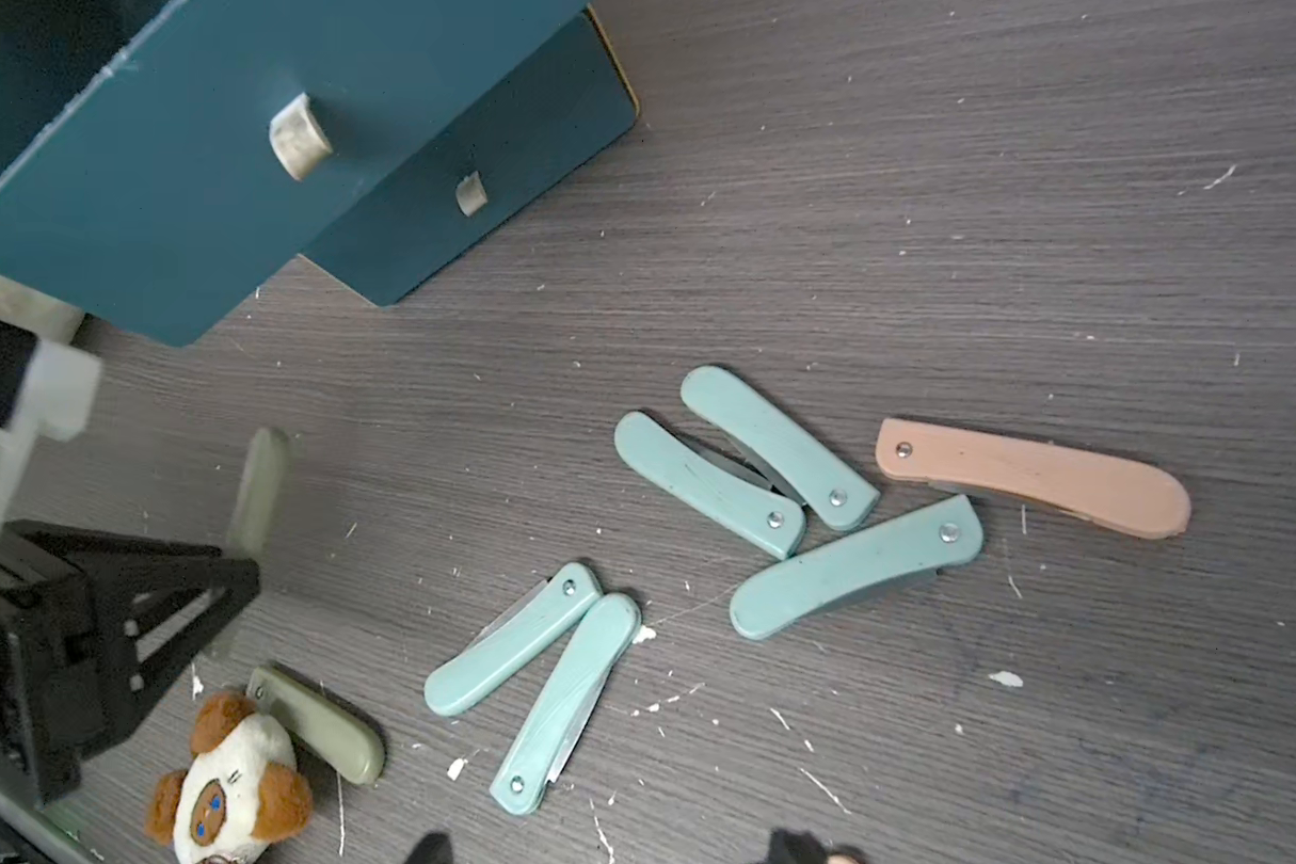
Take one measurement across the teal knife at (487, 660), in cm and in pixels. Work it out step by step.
True size: about 9.8 cm
Opposite edges: (430, 707), (592, 575)
Apparent size = sqrt((592 - 430)^2 + (707 - 575)^2) = 209 px
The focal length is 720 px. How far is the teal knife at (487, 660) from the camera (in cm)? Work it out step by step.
Depth = focal length * true size / apparent size = 720 * 9.8 / 209 = 33.8 cm
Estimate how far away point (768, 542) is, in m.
0.292
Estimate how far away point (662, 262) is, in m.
0.361
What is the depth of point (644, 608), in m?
0.314
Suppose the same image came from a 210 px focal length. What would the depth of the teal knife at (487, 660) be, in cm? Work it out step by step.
Depth = focal length * true size / apparent size = 210 * 9.8 / 209 = 9.8 cm
